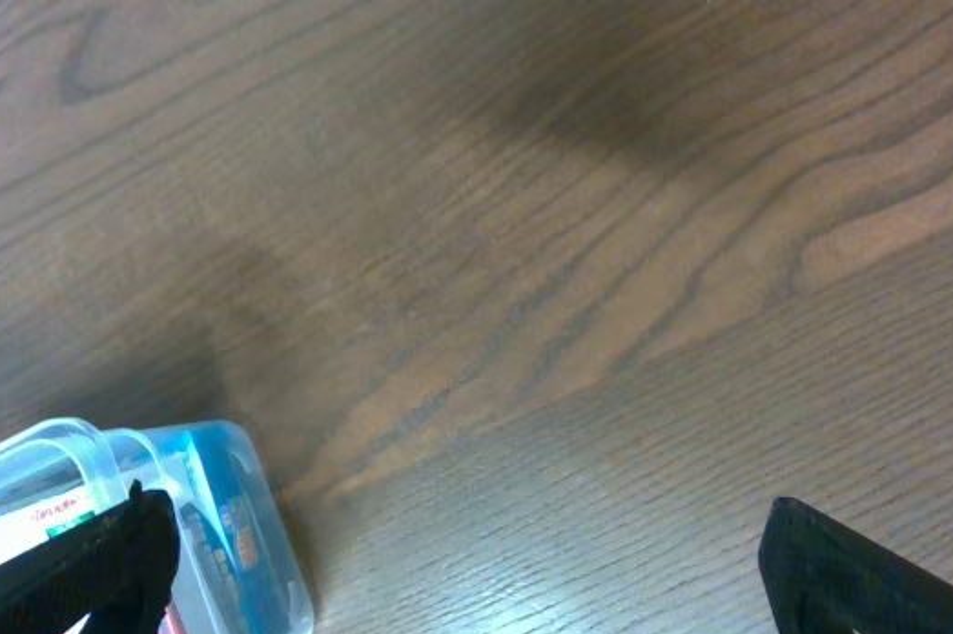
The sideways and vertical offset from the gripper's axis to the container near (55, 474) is 15.6 cm to the left and 7.1 cm down.
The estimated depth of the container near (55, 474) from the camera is 22.0 cm.
